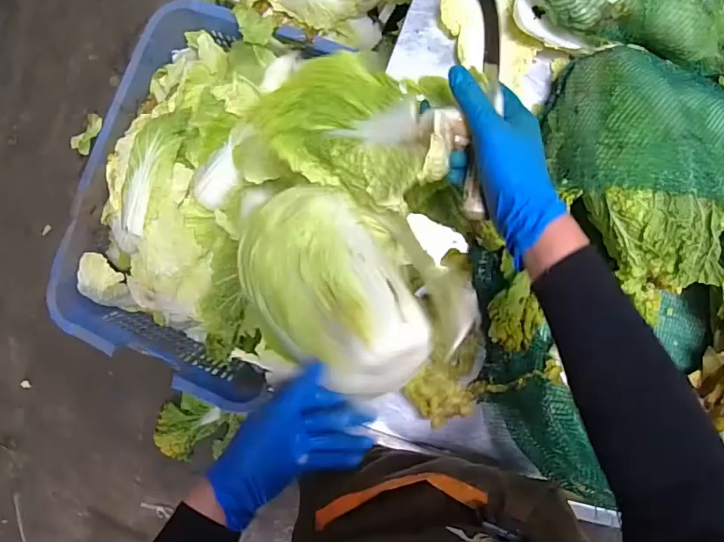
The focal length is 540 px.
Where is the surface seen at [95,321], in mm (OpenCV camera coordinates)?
(-450, 89, 822)

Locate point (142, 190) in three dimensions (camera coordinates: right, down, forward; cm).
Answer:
(-32.7, -12.0, 74.2)

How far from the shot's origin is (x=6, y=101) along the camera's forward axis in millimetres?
1289

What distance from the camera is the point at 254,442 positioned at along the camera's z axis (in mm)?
409

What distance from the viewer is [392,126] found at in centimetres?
44.0

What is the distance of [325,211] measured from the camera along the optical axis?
0.490 metres

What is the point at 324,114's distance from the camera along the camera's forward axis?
18.84 inches

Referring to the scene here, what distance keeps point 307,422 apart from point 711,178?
438 mm

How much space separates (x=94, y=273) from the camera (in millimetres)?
803

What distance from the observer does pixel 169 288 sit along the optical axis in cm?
77.1

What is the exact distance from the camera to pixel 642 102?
0.428 metres

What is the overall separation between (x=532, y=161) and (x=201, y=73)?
0.657 metres

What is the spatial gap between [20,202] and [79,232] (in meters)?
0.752

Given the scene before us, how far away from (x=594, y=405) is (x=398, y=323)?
169mm

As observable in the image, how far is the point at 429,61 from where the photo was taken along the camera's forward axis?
559 mm

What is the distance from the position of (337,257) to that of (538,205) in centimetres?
18.1

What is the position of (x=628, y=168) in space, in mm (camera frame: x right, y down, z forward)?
(232, -87, 415)
